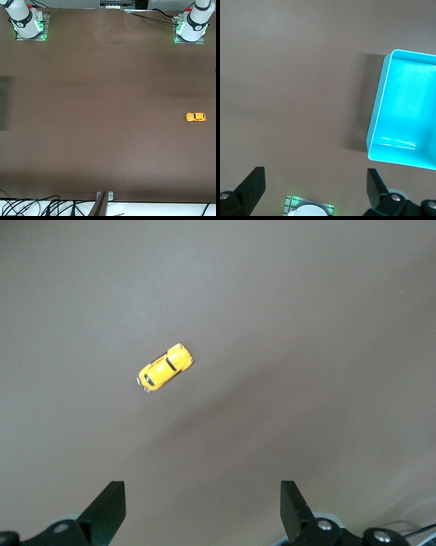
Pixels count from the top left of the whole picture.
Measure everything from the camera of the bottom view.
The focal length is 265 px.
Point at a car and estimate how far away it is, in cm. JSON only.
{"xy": [165, 367], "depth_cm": 47.8}
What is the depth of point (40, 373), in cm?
48.1
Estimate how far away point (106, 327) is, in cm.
47.8
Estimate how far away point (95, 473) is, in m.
0.533
